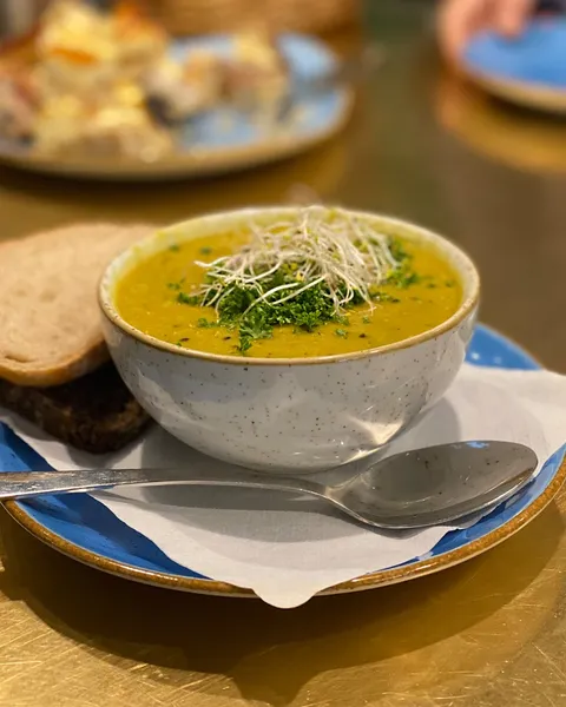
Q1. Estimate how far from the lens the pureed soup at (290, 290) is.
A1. Approx. 511 mm.

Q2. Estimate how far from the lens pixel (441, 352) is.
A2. Approx. 491 mm.

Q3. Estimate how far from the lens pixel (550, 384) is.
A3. Approx. 538 mm.

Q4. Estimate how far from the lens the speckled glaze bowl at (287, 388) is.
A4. Approx. 469 mm.

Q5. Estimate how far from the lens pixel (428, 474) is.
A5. Approx. 496 mm.

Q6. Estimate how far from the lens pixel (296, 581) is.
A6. Approx. 456 mm.

